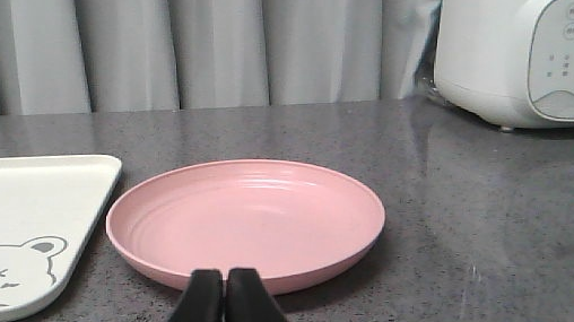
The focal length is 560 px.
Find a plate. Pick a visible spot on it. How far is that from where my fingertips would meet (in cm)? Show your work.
Where the fingertips would meet: at (226, 311), depth ~ 12.0 cm
Plate: at (289, 220), depth ~ 43.2 cm
Forward = object depth - fingertip depth = 43.2 - 12.0 = 31.2 cm
Right of the fingertips ~ 4.9 cm
Down from the fingertips ~ 0.8 cm
Distance = sqrt(forward**2 + right**2 + down**2) = sqrt(31.2**2 + 4.9**2 + 0.8**2) = 31.6 cm
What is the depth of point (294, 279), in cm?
32.3
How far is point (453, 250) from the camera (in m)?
0.396
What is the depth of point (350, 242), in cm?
38.5
